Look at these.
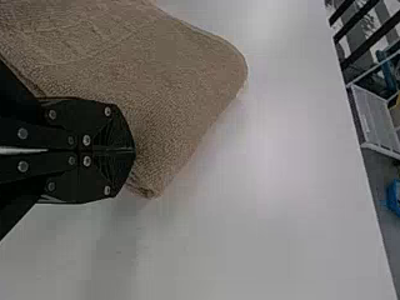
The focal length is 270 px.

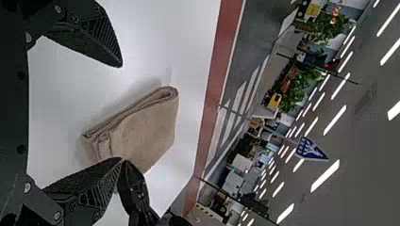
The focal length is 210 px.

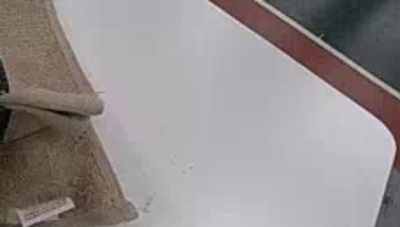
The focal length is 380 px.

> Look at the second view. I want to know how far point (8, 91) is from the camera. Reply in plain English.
The camera sees point (8, 91) at a depth of 3.6 in.
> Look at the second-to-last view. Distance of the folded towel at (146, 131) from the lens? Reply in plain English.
The folded towel at (146, 131) has a depth from the camera of 16.7 in.
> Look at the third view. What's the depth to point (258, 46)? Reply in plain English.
From where the picture was taken, point (258, 46) is about 19.2 in away.
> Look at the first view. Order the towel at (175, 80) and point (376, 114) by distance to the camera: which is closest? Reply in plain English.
Looking at the towel at (175, 80) and point (376, 114), the camera sits closer to the towel at (175, 80).
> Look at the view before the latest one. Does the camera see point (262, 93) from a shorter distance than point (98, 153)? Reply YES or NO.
NO
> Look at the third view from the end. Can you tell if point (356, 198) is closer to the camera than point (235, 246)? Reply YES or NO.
NO
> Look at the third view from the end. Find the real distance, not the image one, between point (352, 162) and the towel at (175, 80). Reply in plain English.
Measured in 3D, the distance from point (352, 162) to the towel at (175, 80) is 9.9 in.
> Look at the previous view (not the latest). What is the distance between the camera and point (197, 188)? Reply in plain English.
From where the picture was taken, point (197, 188) is about 228.5 in away.
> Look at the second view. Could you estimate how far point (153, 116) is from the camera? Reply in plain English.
Relative to the camera, point (153, 116) sits at a depth of 16.3 in.
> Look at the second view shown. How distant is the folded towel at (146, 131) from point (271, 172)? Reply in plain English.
As the crow flies, point (271, 172) to the folded towel at (146, 131) is 409.8 in.
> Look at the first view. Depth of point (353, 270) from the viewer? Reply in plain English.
The depth at point (353, 270) is 10.3 in.
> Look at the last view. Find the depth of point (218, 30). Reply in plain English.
Point (218, 30) is at a depth of 18.6 in.
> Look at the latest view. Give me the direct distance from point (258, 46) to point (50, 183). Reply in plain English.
The 3D distance between point (258, 46) and point (50, 183) comes to 13.2 in.
